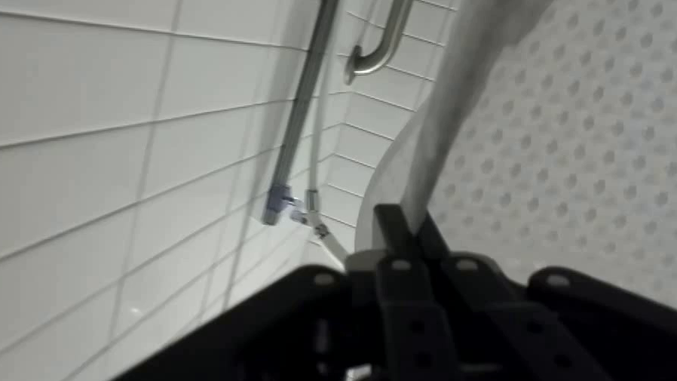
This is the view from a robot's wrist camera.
Input: Need to know the nearer one: the spot at pixel <661, 320> or the spot at pixel <81, 52>.
Output: The spot at pixel <661, 320>, it seems.
Input: the depth at the spot at pixel <74, 47>?
Output: It's 34.4 centimetres away.
Input: Less than 60 centimetres between the lens and the spot at pixel <417, 17>?
Output: no
